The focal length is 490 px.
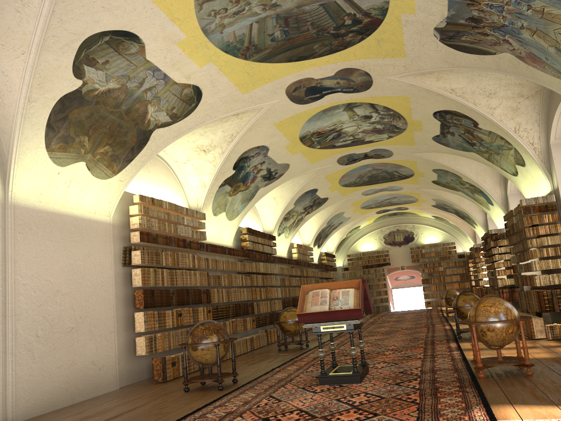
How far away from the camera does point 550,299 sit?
12928mm

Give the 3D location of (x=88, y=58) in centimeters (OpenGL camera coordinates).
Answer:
(-362, 304, -915)

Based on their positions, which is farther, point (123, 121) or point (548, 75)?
point (123, 121)

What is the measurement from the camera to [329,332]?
941 cm

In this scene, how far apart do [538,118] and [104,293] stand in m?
12.3

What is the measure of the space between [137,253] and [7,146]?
4239 mm

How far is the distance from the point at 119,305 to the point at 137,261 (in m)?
1.16

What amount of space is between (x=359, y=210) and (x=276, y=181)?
14.4 m

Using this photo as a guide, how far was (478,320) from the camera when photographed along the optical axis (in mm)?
8829

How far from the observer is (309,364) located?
491 inches

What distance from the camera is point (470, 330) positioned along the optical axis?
357 inches

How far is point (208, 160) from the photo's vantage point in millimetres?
15726

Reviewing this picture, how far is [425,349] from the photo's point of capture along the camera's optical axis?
1311 cm

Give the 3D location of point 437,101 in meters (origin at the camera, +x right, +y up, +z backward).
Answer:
(4.55, 3.44, -14.09)

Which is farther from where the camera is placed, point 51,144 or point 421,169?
point 421,169

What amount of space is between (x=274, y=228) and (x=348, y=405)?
55.0 feet

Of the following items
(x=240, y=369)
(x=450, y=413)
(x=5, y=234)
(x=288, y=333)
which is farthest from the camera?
(x=288, y=333)

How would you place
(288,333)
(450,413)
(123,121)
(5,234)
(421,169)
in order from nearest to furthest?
(450,413) → (5,234) → (123,121) → (288,333) → (421,169)

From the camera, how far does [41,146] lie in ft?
31.7

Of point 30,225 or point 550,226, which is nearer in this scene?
point 30,225

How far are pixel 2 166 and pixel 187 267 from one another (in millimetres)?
6554

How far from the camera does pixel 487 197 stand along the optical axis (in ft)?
72.0

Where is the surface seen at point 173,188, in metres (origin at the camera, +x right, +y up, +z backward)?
(-3.48, 1.04, -15.86)
